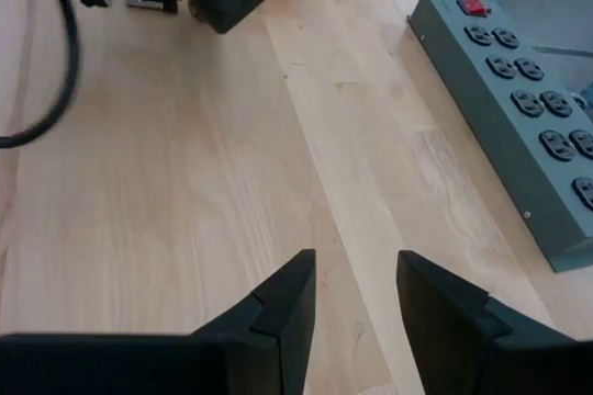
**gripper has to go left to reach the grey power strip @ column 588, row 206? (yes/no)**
No.

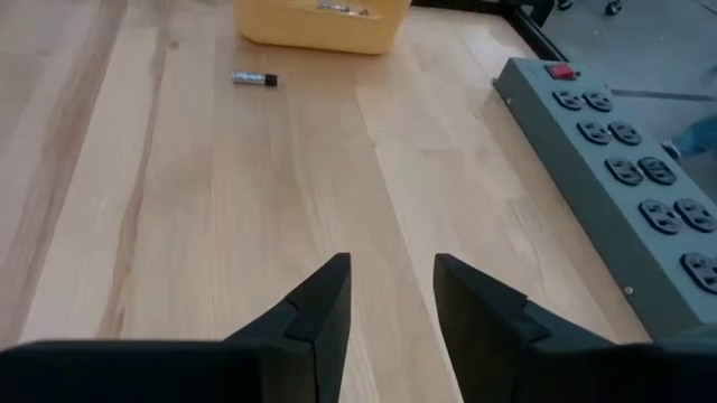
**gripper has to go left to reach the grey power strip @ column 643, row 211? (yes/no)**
No.

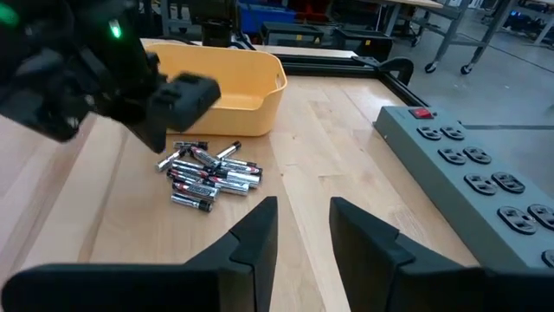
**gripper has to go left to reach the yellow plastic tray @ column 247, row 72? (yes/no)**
Yes.

